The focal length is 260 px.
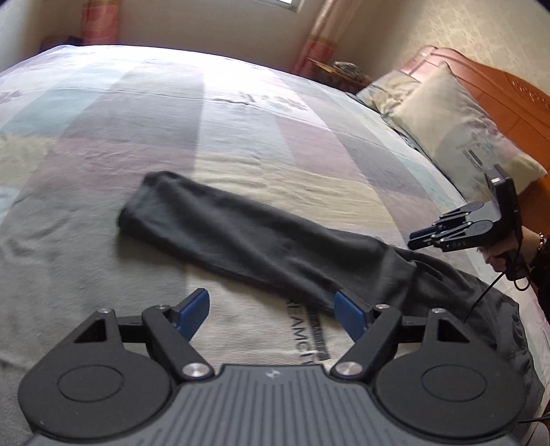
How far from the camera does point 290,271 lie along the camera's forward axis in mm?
268

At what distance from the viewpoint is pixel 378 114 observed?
1.215 metres

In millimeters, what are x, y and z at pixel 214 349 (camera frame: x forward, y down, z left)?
(188, 102, 49)

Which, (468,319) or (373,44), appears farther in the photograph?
(373,44)

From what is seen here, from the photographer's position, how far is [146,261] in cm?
22.2

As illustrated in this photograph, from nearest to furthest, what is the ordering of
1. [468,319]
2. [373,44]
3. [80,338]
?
[80,338], [468,319], [373,44]

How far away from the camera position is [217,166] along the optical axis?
0.362 meters

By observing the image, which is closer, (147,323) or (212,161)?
(147,323)

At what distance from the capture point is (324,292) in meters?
0.269

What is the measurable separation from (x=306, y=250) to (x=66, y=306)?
255 millimetres

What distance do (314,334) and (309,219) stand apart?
16.5 centimetres

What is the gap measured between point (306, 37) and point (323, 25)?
0.697ft

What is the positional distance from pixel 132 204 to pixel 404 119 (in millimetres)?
1131

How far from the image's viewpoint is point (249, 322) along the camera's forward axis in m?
0.218

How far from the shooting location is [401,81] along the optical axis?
1.202m

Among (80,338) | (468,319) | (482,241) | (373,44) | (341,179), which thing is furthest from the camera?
(373,44)

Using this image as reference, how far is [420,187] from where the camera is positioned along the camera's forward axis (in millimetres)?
624

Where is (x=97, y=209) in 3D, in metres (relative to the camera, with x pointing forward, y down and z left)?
(0.238, -0.017, 0.195)

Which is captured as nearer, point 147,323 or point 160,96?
point 147,323

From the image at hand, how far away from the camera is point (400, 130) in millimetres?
1045

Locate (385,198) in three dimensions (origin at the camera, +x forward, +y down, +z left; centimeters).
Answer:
(48.6, -5.0, -22.1)

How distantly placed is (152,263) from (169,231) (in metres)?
0.038

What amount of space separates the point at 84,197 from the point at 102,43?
6.591ft
